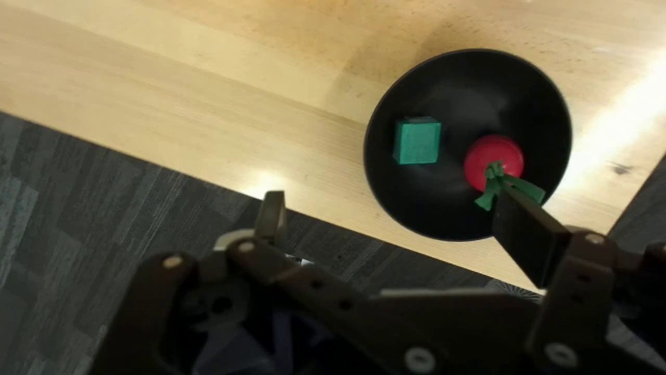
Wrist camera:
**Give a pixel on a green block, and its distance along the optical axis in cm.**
(419,143), 36.5 cm

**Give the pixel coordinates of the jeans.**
I don't see the jeans anywhere in the frame.

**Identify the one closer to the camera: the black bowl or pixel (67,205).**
The black bowl

